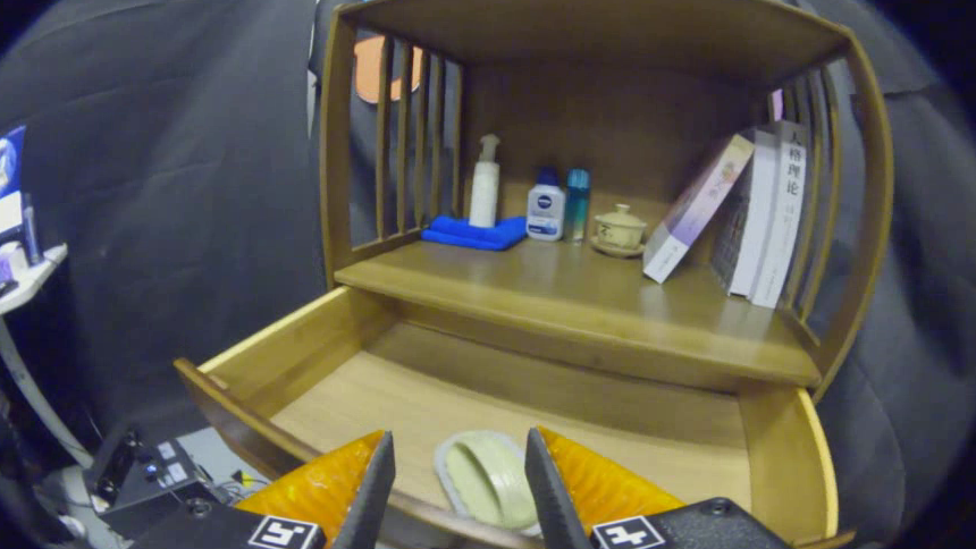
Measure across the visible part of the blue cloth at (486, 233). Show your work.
Physical size ≈ 15.9 cm
Edge pixels: (422, 233), (524, 233)
Size in pixels = 524 - 422 = 102 px
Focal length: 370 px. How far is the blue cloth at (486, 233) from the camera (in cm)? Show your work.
Distance from the camera = focal length * physical size / size in pixels = 370 * 15.9 / 102 = 57.7 cm
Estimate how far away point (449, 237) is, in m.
0.54
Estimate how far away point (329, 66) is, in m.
0.31
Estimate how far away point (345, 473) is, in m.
0.10
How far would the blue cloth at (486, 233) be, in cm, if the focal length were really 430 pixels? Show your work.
Distance from the camera = focal length * physical size / size in pixels = 430 * 15.9 / 102 = 67.0 cm
